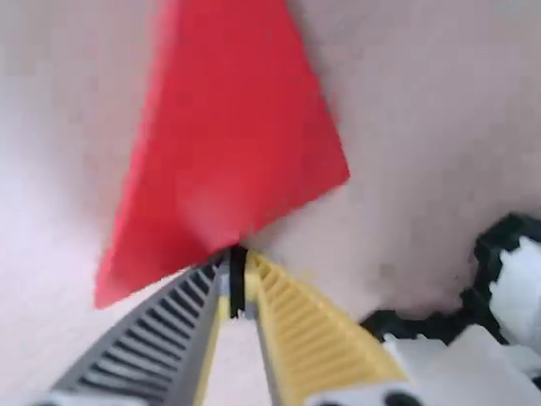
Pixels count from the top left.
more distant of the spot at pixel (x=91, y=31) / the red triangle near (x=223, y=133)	the red triangle near (x=223, y=133)
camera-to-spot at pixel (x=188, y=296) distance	10.7 centimetres
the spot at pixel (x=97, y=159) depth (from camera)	10.7 centimetres
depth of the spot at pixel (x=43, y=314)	13.0 centimetres
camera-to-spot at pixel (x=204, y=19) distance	9.6 centimetres
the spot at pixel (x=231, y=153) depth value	11.8 centimetres
